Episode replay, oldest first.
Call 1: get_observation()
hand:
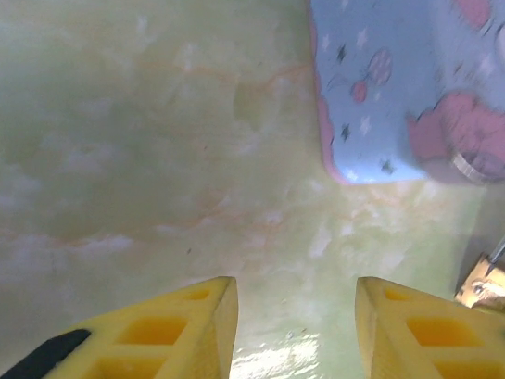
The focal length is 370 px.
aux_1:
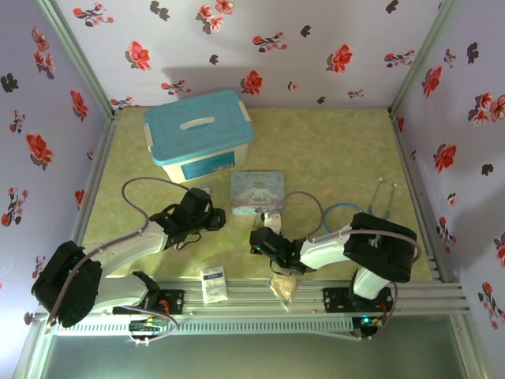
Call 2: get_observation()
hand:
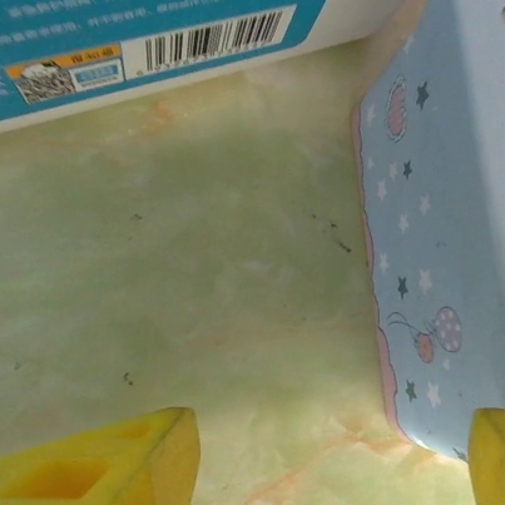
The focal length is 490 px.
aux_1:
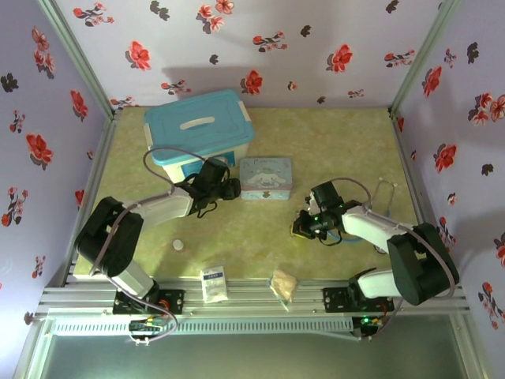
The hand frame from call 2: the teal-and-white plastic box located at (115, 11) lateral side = left
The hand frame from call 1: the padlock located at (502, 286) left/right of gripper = right
